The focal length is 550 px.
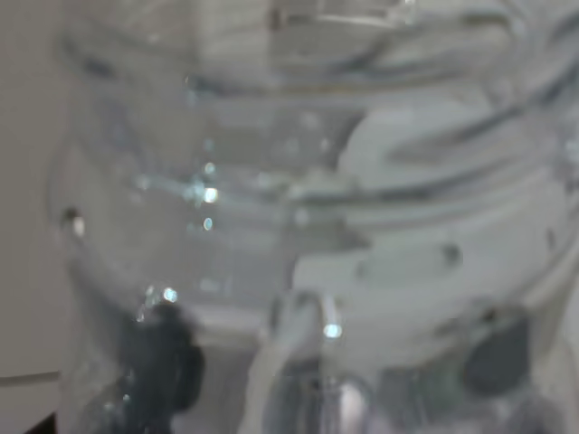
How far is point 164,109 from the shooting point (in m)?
0.296

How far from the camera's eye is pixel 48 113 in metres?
0.289

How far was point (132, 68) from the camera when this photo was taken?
0.296 m

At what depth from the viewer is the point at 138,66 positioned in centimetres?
29.6

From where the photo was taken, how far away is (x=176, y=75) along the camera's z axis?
29.8cm

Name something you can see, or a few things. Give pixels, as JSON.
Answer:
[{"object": "clear bottle", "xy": [289, 181]}]

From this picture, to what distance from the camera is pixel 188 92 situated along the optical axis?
0.298 meters
